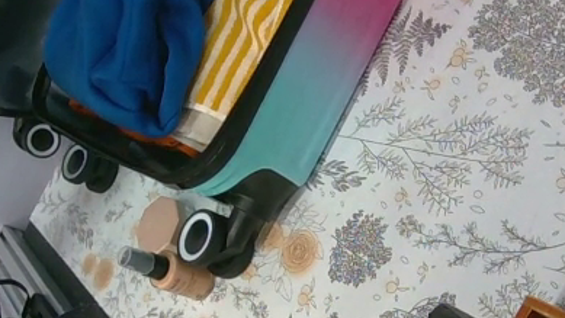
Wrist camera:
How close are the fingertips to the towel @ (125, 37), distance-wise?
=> 39.1 cm
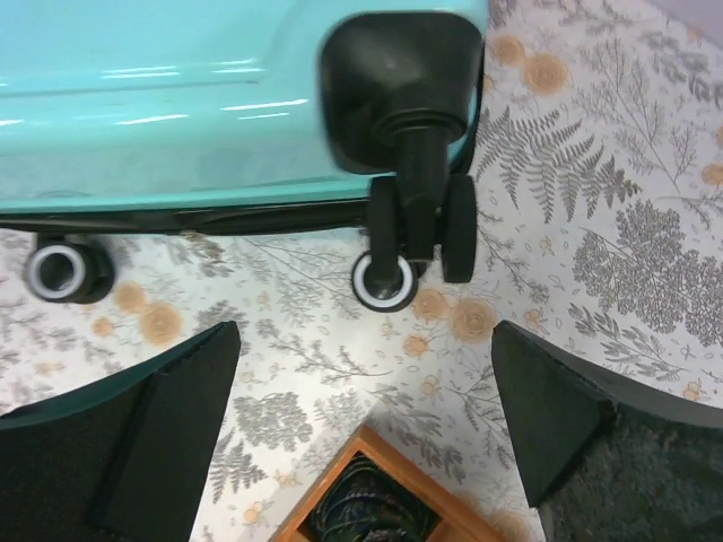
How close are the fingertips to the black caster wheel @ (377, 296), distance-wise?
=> 20.4 cm
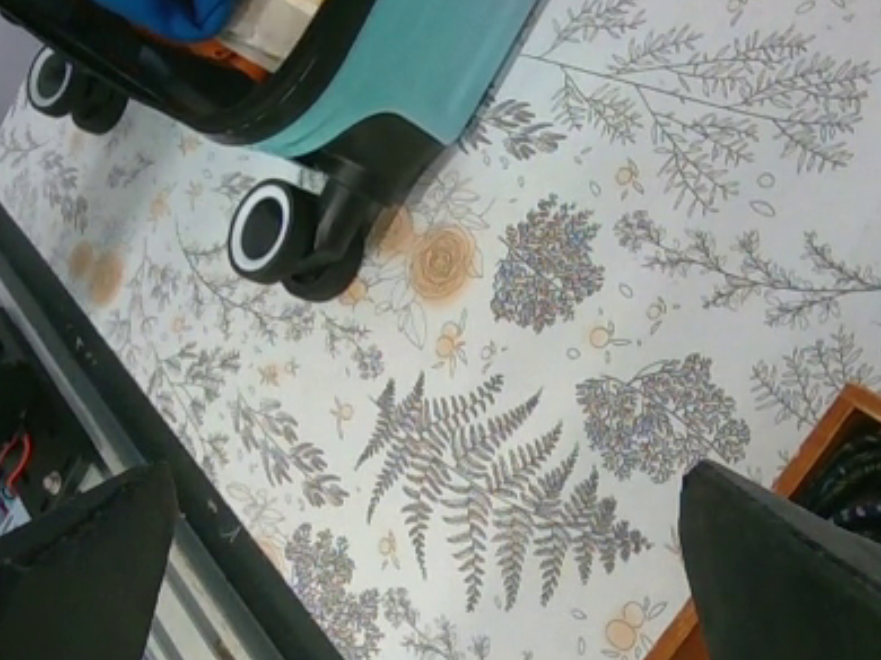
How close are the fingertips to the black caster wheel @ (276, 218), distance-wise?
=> 32.2 cm
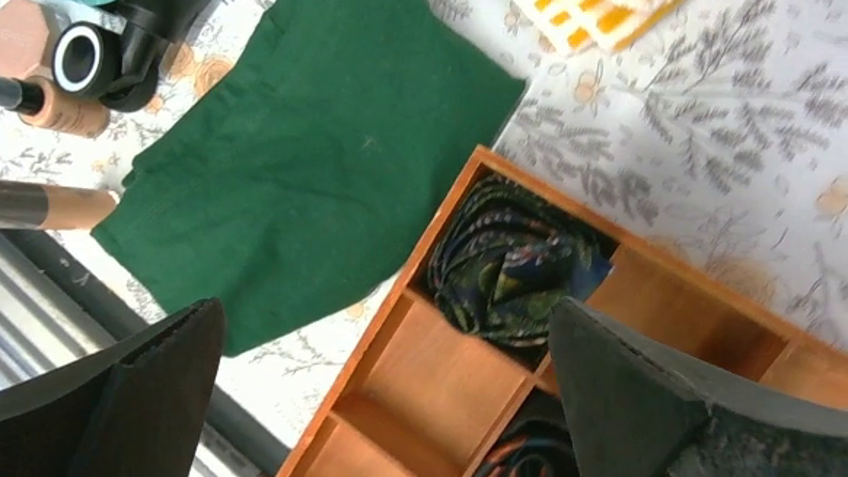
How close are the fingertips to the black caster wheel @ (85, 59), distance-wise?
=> 35.5 cm
